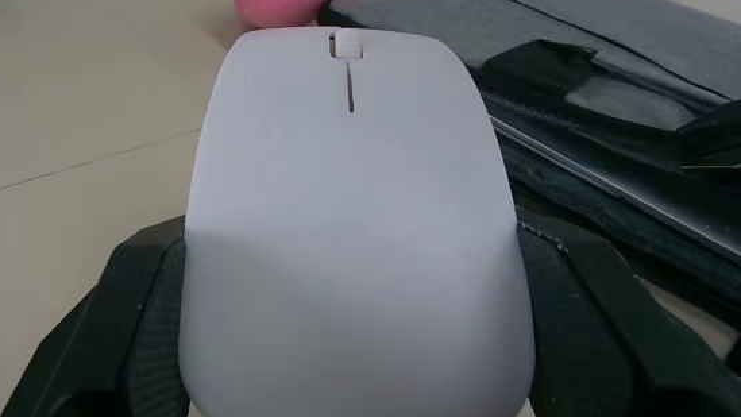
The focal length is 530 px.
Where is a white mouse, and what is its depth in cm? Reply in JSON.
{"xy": [355, 320], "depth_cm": 7.5}
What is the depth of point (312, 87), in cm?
10.3
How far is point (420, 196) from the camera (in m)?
0.084
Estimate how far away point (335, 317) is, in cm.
7.5
